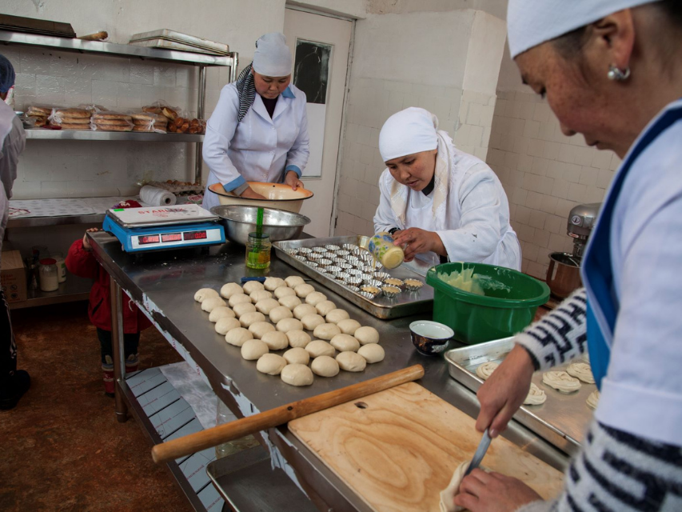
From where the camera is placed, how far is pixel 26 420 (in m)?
2.54

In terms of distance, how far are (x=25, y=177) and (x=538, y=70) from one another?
13.0ft

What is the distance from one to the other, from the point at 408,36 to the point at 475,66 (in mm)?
747

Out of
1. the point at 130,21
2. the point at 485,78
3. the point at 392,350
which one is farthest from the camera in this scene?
the point at 485,78

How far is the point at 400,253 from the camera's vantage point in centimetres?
190

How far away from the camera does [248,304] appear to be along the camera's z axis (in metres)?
1.69

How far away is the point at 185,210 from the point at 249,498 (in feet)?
4.40

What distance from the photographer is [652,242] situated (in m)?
0.50

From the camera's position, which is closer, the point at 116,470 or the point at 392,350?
the point at 392,350

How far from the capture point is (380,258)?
75.4 inches

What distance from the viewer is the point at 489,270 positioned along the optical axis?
1707 millimetres

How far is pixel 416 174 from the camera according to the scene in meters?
2.25

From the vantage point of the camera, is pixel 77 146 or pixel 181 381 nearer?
pixel 181 381

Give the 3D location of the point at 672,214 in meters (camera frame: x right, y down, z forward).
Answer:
(0.31, -0.04, 0.49)

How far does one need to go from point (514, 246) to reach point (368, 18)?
136 inches

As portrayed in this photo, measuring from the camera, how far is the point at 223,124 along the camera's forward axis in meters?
3.12

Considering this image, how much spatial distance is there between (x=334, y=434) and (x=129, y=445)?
1.79m

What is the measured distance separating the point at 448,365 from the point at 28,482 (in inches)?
75.3

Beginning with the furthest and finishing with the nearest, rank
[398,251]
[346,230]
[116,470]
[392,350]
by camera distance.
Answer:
[346,230]
[116,470]
[398,251]
[392,350]

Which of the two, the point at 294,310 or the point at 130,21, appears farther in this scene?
the point at 130,21

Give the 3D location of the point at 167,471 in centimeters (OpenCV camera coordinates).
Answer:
(-73, 90, 210)

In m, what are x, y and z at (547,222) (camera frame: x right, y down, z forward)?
(2.13, -0.35, 5.32)

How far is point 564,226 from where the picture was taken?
5.18 metres
